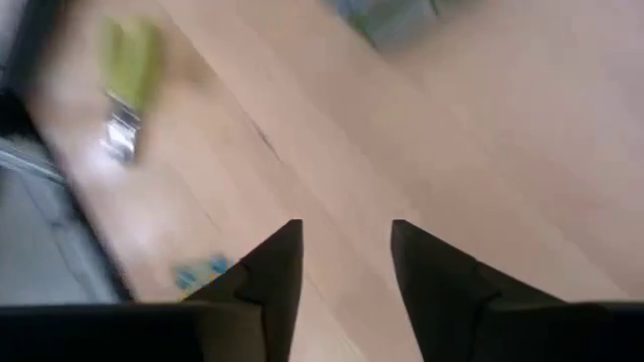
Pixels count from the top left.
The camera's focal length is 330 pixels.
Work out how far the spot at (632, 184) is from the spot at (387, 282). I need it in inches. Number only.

5.2

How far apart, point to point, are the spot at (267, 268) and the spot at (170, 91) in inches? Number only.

10.6

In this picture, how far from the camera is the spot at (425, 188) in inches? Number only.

7.6

